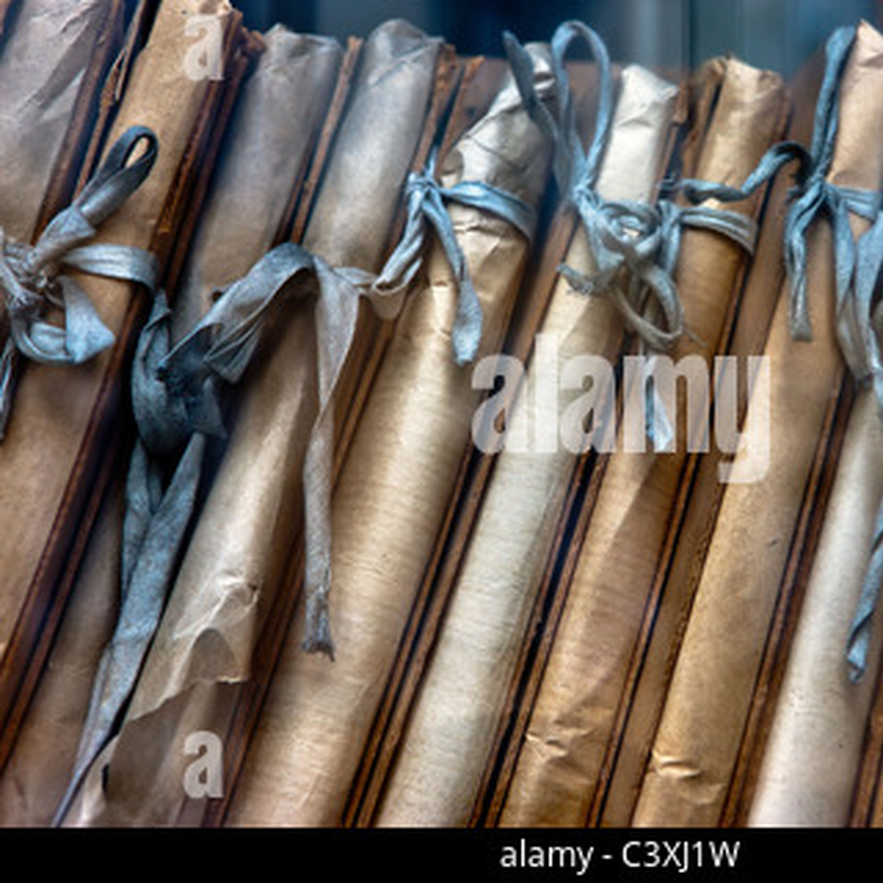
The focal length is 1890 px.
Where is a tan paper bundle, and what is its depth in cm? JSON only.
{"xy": [260, 464], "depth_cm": 63.0}
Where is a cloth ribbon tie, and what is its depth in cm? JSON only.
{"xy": [233, 360], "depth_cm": 62.6}
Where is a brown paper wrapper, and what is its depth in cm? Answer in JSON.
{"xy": [776, 492], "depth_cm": 63.9}
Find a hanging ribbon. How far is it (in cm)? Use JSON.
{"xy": [870, 310], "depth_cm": 64.6}
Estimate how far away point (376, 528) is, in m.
0.628
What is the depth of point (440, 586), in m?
0.636
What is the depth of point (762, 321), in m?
0.657
